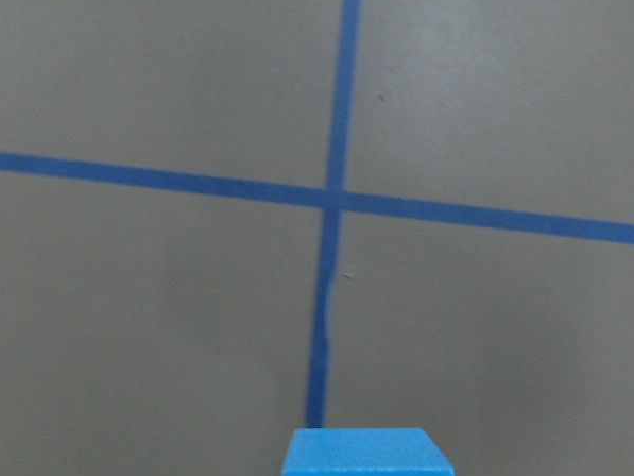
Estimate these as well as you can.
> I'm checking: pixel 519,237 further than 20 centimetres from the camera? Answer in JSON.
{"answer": true}
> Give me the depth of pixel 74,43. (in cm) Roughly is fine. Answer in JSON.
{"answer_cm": 28}
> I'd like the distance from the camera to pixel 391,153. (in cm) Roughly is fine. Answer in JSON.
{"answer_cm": 26}
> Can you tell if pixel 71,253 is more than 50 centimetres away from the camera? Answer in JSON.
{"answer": false}
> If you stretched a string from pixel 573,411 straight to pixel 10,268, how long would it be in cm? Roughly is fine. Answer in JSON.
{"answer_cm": 30}
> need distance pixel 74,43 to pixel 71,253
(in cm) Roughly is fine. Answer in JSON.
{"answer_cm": 12}
